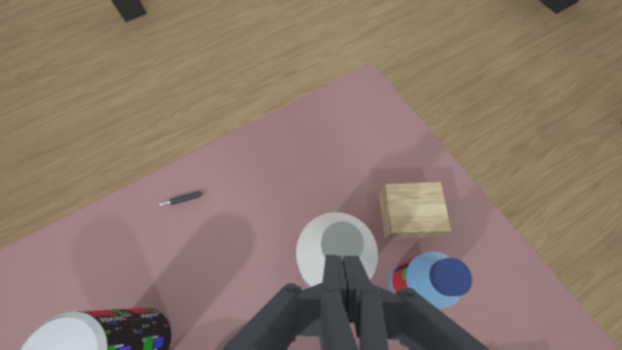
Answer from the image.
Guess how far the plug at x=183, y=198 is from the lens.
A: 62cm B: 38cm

B: 38cm

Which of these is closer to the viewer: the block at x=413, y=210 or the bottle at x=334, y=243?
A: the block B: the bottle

B: the bottle

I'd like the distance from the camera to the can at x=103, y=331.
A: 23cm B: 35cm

A: 23cm

